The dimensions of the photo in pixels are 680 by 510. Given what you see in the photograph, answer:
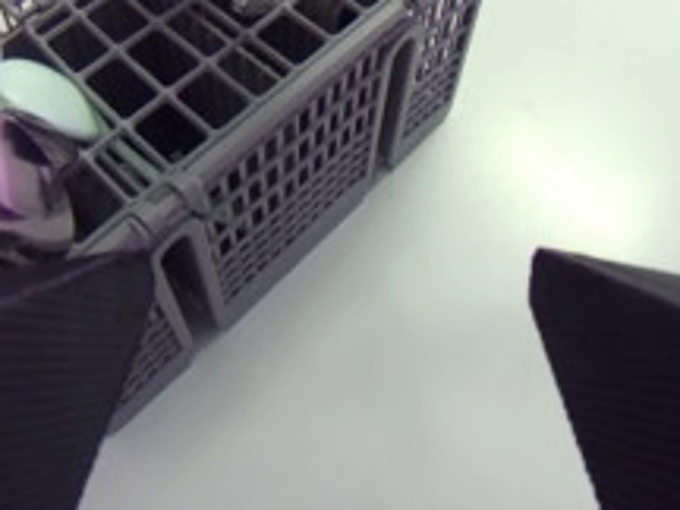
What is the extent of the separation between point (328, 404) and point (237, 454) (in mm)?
39

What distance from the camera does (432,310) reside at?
11.15 inches

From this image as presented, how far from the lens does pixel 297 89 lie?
179 millimetres

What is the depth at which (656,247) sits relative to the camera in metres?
0.299

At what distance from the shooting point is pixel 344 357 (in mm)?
274

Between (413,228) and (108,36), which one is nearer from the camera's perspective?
(108,36)

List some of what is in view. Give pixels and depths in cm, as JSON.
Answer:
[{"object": "round-ended utensil", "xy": [17, 165], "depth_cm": 14.1}]

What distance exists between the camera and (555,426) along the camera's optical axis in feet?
0.868

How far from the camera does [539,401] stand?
268 mm

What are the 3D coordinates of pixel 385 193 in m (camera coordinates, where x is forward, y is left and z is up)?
(0.305, -0.020, 0.026)

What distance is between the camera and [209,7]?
0.189 metres

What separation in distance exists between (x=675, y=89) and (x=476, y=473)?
222 mm

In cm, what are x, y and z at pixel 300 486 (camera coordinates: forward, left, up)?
(25.2, 1.4, -8.6)

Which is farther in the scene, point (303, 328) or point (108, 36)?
point (303, 328)

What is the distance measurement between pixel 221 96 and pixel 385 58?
60 millimetres

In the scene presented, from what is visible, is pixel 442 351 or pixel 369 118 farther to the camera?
pixel 442 351

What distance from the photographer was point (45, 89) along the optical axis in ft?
0.536

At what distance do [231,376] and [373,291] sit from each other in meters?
0.065
